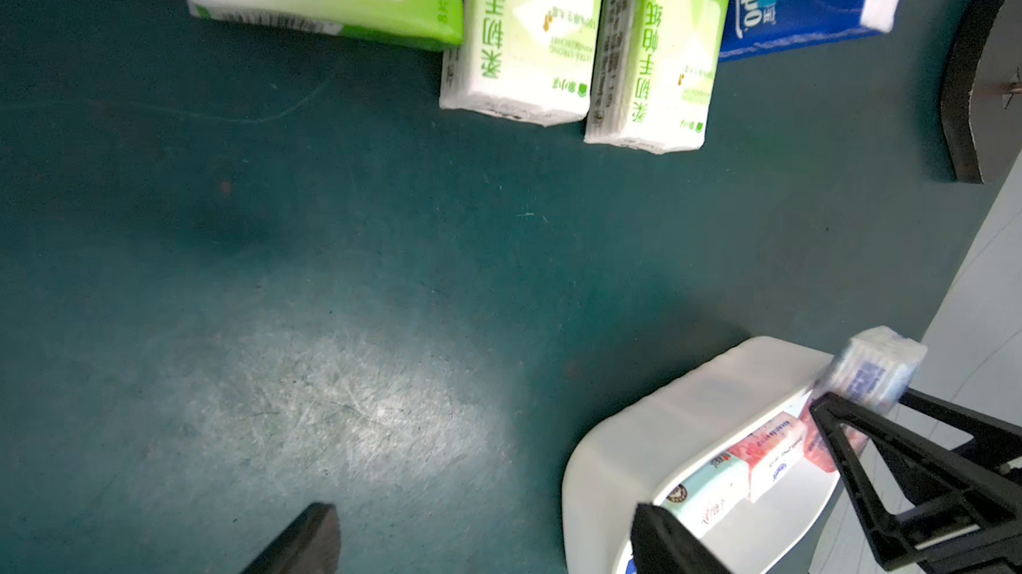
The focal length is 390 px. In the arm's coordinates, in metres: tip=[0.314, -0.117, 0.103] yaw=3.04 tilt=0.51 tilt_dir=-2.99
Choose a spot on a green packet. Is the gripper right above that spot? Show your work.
Green packet: pixel (401, 6)
Spot straight below the gripper: (387, 366)
Error right in the image ≈ 0.007 m
Error up in the image ≈ 0.117 m
Image right, in the arm's axes = (cos(yaw), sin(yaw)) = (cos(3.04), sin(3.04)) = (-0.995, 0.101)
Image up, in the arm's axes = (-sin(yaw), cos(yaw)) = (-0.101, -0.995)
Move = error right × image right + error up × image up = 0.007 × (-0.995, 0.101) + 0.117 × (-0.101, -0.995) = (-0.019, -0.116) m
Target = tip + move = (0.314, -0.117) + (-0.019, -0.116) = (0.295, -0.233) m
Length of the move = √((-0.019)² + (-0.116)²) = 0.118 m
Lined up (within 0.02 m)? 0.118 ≥ 0.02, so no
